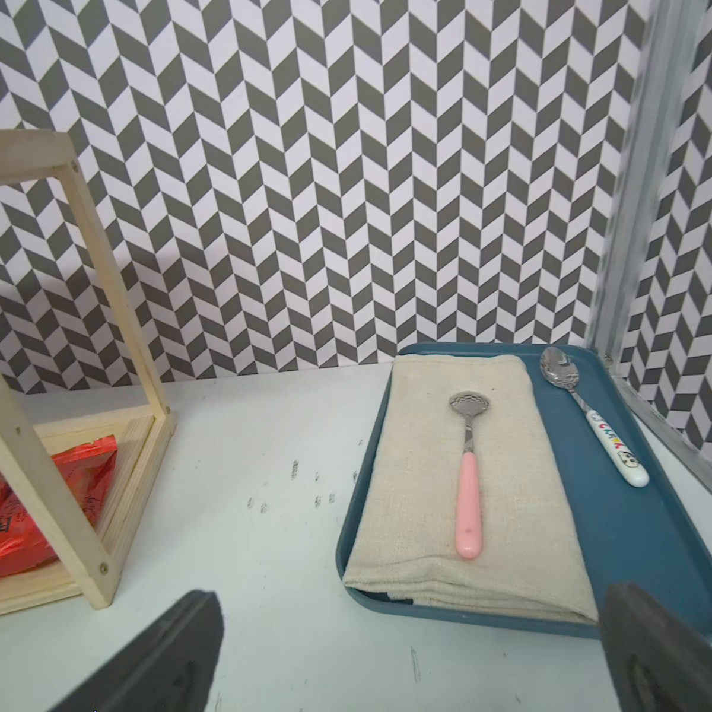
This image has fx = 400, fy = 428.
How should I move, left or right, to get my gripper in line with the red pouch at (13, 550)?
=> Left
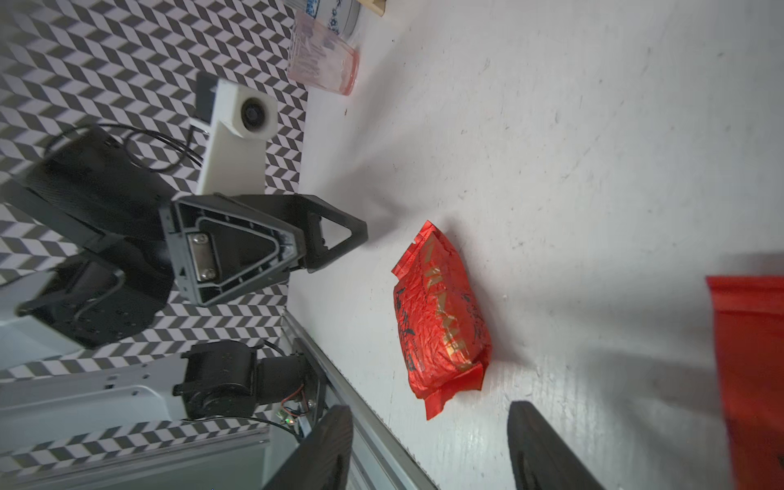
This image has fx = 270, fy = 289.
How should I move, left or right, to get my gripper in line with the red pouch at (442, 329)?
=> Right
